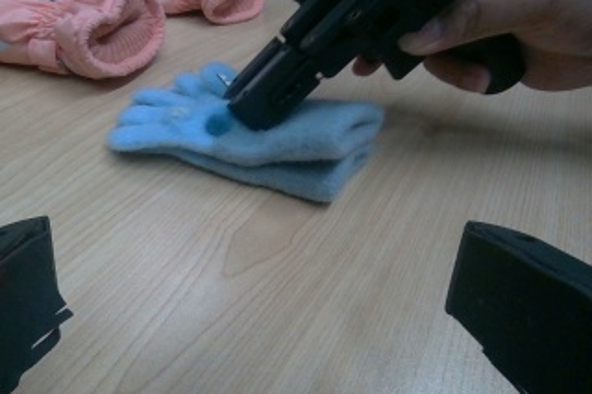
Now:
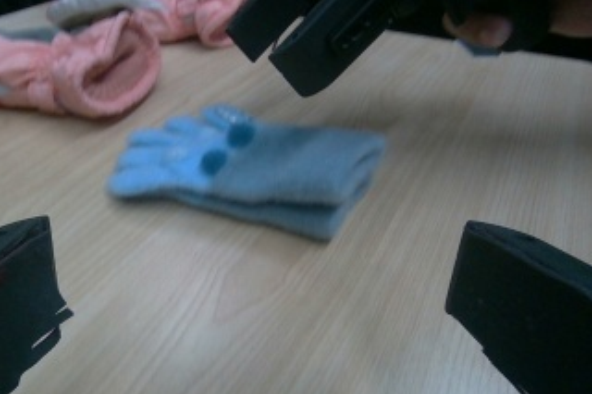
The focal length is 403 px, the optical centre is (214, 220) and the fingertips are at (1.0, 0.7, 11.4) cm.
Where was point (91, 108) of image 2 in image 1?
[95, 67]
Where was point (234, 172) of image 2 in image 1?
[238, 135]
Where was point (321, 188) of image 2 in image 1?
[319, 142]
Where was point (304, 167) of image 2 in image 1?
[303, 127]
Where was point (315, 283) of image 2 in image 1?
[321, 245]
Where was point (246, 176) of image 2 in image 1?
[248, 140]
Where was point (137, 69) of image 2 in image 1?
[142, 35]
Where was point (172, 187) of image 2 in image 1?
[174, 145]
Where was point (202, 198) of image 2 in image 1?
[204, 159]
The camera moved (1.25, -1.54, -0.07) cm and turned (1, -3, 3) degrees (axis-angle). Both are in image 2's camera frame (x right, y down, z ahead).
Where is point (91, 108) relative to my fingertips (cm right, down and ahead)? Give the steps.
In image 1: (95, 67)
Lens distortion: small
With the camera's turn undone = (95, 67) rotated by (-1, 3, -3) degrees = (111, 83)
Parallax in y = 83 − 108 = -25 px
Pixels from centre = 83 − 220 = -137 px
Depth = (focal length × move down − pixels from centre × move ahead) / parallax = (403 × (-1.54) − (-137) × (-0.07)) / (-25) = (-620.62 − 9.59) / (-25) = -630.21 / (-25) = 25.2 cm
Right of the camera = (x − centre x) × depth / focal length = (91 − 214) × 25.2 / 403 = -7.7 cm
Down from the camera = (y − centre y) × depth / focal length = (108 − 220) × 25.2 / 403 = -7.0 cm
From the fingertips = (right, down, depth) − fingertips = (-7.7, -7.0, 25.2) − (1.0, 0.7, 11.4) = (-8.7, -7.7, 13.8) cm
Is that point where the fingertips would close? no
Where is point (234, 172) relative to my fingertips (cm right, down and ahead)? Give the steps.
In image 1: (238, 135)
Lens distortion: small
With the camera's turn undone = (238, 135) rotated by (-1, 3, -3) degrees = (255, 140)
Parallax in y = 140 − 172 = -32 px
Pixels from centre = 140 − 220 = -80 px
Depth = (focal length × move down − pixels from centre × move ahead) / parallax = (403 × (-1.54) − (-80) × (-0.07)) / (-32) = (-620.62 − 5.6) / (-32) = -626.22 / (-32) = 19.6 cm
Right of the camera = (x − centre x) × depth / focal length = (234 − 214) × 19.6 / 403 = 1.0 cm
Down from the camera = (y − centre y) × depth / focal length = (172 − 220) × 19.6 / 403 = -2.3 cm
From the fingertips = (right, down, depth) − fingertips = (1.0, -2.3, 19.6) − (1.0, 0.7, 11.4) = (0.0, -3.0, 8.2) cm
Is that point where the fingertips would close? no
